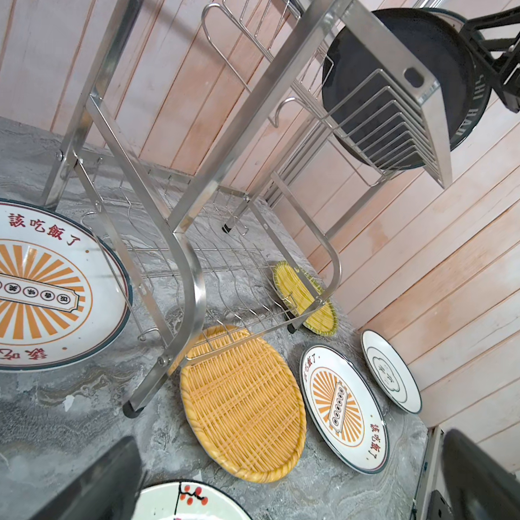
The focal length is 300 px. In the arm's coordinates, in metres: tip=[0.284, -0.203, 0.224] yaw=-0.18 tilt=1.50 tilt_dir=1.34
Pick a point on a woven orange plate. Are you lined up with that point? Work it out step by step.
Woven orange plate: at (240, 390)
Spot straight below the gripper: below the picture
Offset right in the picture: about 0.090 m
Offset up in the picture: about 0.195 m
Picture right, in the arm's axes = (cos(yaw), sin(yaw)) = (cos(-0.18), sin(-0.18)) = (0.984, -0.179)
Picture up, in the arm's axes = (-sin(yaw), cos(yaw)) = (0.179, 0.984)
Move = offset right * picture right + offset up * picture up = 0.090 * (0.984, -0.179) + 0.195 * (0.179, 0.984) = (0.123, 0.176) m
Goal = tip + move = (0.284, -0.203) + (0.123, 0.176) = (0.407, -0.027) m
Length of the move = sqrt(0.123^2 + 0.176^2) = 0.215 m
Lined up (within 0.02 m)? 0.215 >= 0.02, so no
